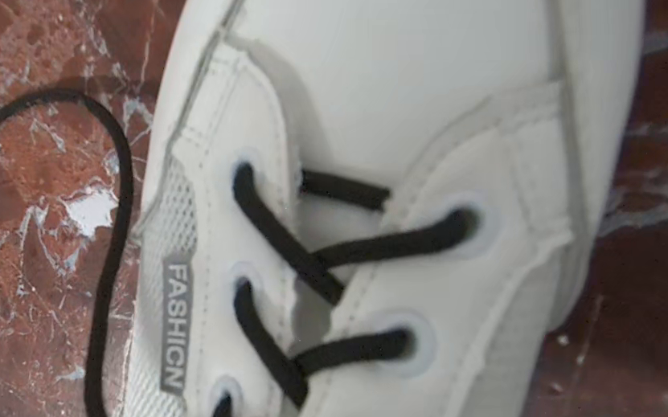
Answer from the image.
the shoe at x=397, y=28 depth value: 0.10 m
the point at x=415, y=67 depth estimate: 0.10 m
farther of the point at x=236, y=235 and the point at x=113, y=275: the point at x=113, y=275
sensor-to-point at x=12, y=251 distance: 0.18 m
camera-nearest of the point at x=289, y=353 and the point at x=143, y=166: the point at x=289, y=353
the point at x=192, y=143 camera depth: 0.10 m
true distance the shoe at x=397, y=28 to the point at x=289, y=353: 0.05 m
